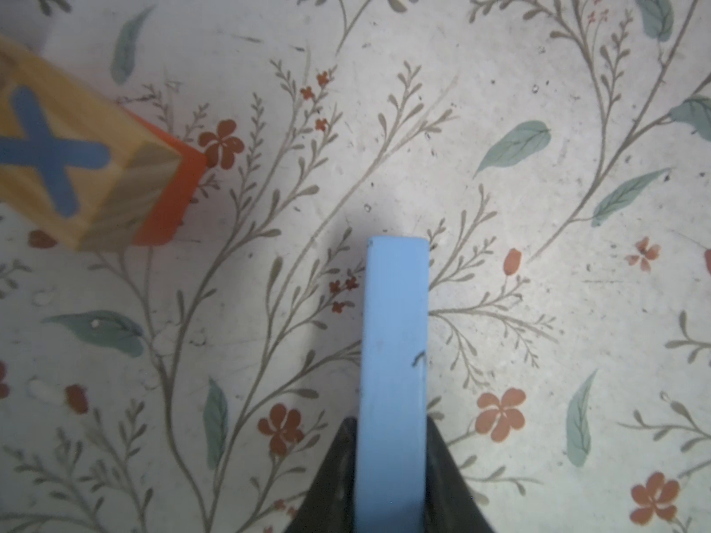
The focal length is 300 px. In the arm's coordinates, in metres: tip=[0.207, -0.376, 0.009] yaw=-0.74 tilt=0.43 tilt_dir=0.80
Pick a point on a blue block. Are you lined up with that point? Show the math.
Blue block: pixel (405, 465)
Spot straight below the gripper: (388, 436)
Offset right in the picture ≈ 0.003 m
Offset up in the picture ≈ 0.010 m (as if seen from straight overhead; perspective puts the point's pixel below the landing spot)
Picture right, in the arm's axes = (cos(yaw), sin(yaw)) = (cos(-0.74), sin(-0.74)) = (0.738, -0.674)
Picture up, in the arm's axes = (-sin(yaw), cos(yaw)) = (0.674, 0.738)
Move = offset right * picture right + offset up * picture up = 0.003 * (0.738, -0.674) + 0.010 * (0.674, 0.738) = (0.009, 0.005) m
New position = tip + move = (0.207, -0.376) + (0.009, 0.005) = (0.216, -0.371) m
Distance to move = sqrt(0.009^2 + 0.005^2) = 0.010 m
Lined up (within 0.02 m)? 0.010 < 0.02, so yes
